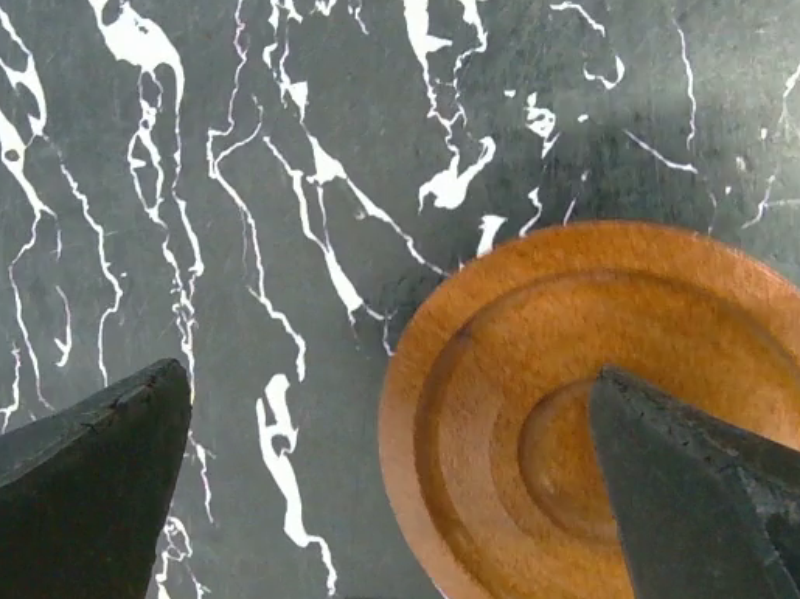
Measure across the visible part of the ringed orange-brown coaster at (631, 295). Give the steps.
Physical span ≈ 10.8 cm
Opposite edges: (421, 564), (795, 288)
Span in pixels = √((795 - 421)² + (564 - 288)²) = 465 px
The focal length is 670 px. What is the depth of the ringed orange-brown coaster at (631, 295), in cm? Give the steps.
Depth = focal length × physical span / span in pixels = 670 × 10.8 / 465 = 15.6 cm
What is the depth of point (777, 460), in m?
0.09
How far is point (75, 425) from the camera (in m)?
0.10
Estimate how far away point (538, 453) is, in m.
0.16
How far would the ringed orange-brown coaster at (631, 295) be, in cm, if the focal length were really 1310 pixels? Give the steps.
Depth = focal length × physical span / span in pixels = 1310 × 10.8 / 465 = 30.4 cm
